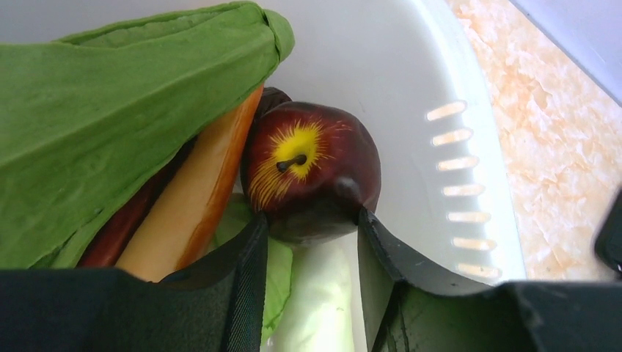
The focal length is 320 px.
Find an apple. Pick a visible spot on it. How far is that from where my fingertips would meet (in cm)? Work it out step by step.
Where the fingertips would meet: at (316, 217), depth ≈ 14.9 cm
Apple: at (309, 168), depth ≈ 13.2 cm
Ahead = object depth - fingertip depth = 13.2 - 14.9 = -1.7 cm
Right of the fingertips ≈ -0.3 cm
Down from the fingertips ≈ -2.3 cm
Total distance = sqrt(ahead^2 + right^2 + down^2) = sqrt((-1.7)^2 + (-0.3)^2 + (-2.3)^2) = 2.9 cm
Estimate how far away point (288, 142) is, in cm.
14.0
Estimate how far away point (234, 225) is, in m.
0.151
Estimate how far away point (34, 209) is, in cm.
8.7
